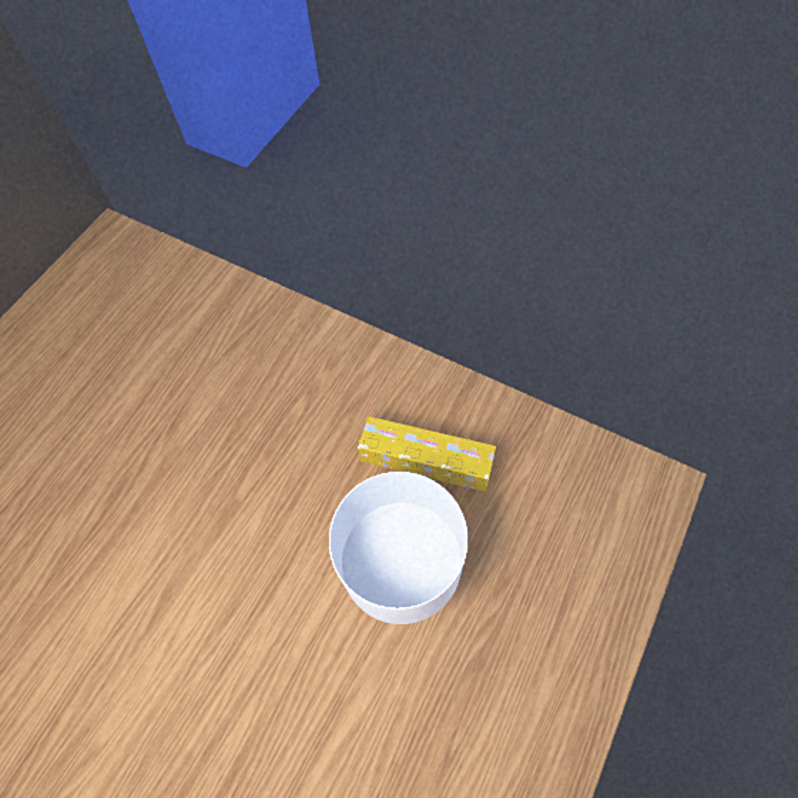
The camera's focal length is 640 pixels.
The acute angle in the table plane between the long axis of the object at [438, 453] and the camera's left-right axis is 15 deg.
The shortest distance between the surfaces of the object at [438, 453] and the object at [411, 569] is 1.8 inches.
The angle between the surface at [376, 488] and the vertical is 0 deg.
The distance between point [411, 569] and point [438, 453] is 6.6 inches.
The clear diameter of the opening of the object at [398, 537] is 6.7 inches.
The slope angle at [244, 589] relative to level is 0 deg.
